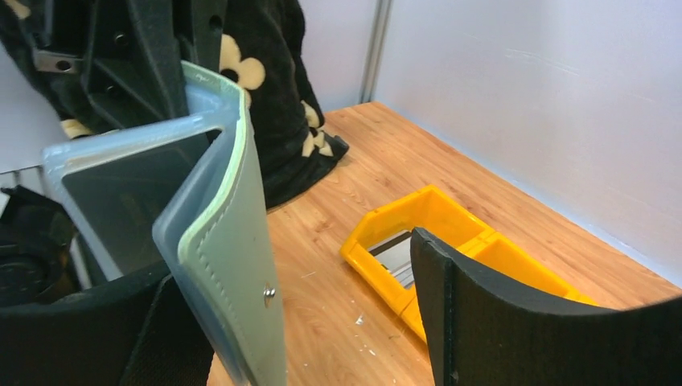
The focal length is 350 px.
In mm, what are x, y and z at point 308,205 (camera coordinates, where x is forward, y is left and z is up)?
(588, 50, -24)

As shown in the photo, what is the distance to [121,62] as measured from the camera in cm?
17.1

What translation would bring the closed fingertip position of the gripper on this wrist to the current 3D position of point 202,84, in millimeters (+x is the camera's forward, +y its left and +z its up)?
(5, 55, 67)

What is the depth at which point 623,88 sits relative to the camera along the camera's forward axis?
21.39 inches

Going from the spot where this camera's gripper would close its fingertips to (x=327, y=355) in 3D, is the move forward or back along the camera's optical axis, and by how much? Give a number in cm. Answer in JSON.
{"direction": "forward", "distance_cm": 24.4}

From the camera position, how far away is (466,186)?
69.5cm

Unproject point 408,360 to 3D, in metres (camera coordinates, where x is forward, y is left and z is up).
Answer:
(0.401, -0.083, -0.197)

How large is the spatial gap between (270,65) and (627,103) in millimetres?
560

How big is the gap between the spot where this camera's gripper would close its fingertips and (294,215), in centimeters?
42.1

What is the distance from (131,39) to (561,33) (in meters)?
0.666

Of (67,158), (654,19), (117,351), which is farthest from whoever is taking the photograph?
(654,19)

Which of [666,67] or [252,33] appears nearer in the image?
[252,33]

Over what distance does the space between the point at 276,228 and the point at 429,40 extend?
1.827 ft

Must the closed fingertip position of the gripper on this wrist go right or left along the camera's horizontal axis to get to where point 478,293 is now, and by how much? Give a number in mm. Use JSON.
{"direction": "right", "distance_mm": 38}

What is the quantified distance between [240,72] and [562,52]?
0.539 meters

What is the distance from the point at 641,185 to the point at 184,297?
0.719 metres

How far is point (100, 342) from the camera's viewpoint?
63mm

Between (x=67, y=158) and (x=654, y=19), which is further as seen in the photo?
(x=654, y=19)

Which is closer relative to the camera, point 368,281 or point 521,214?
point 368,281

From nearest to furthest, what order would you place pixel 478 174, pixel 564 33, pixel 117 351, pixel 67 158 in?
pixel 117 351 < pixel 67 158 < pixel 564 33 < pixel 478 174

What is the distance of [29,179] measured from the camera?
0.545 m

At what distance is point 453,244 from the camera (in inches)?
20.96

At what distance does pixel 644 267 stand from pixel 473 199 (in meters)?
0.294

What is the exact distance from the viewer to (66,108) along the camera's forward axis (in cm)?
46.3

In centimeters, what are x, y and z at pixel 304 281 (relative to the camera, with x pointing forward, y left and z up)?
(46.8, 4.5, -12.2)

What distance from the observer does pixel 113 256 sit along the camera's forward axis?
12.1 centimetres

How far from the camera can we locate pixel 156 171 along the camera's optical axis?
0.118 m
